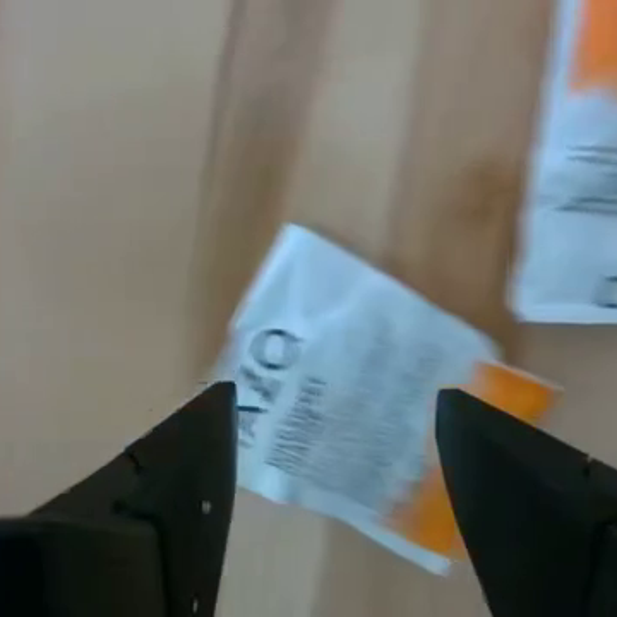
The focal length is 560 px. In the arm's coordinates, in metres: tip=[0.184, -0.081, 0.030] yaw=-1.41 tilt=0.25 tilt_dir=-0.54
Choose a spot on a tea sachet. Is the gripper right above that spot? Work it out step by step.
Tea sachet: pixel (360, 412)
Going straight down, the gripper lands at: (315, 371)
Error right in the picture ≈ 0.011 m
Error up in the picture ≈ -0.012 m
Picture right, in the arm's axes = (cos(yaw), sin(yaw)) = (cos(-1.41), sin(-1.41)) = (0.160, -0.987)
Picture up, in the arm's axes = (-sin(yaw), cos(yaw)) = (0.987, 0.160)
Move = error right × picture right + error up × picture up = 0.011 × (0.160, -0.987) + (-0.012) × (0.987, 0.160) = (-0.010, -0.013) m
Target = tip + move = (0.184, -0.081) + (-0.010, -0.013) = (0.174, -0.094) m
Distance to move = √((-0.010)² + (-0.013)²) = 0.016 m
Lined up (within 0.02 m)? 0.016 < 0.02, so yes
